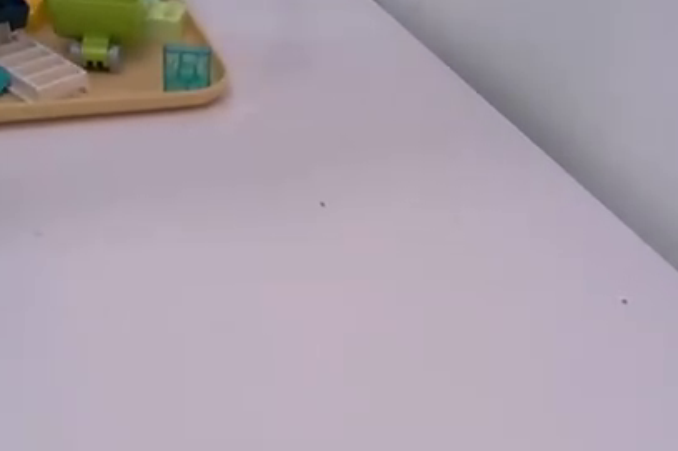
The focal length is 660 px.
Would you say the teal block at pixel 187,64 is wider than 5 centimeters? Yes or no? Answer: no
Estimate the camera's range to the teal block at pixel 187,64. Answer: approx. 44.7 centimeters
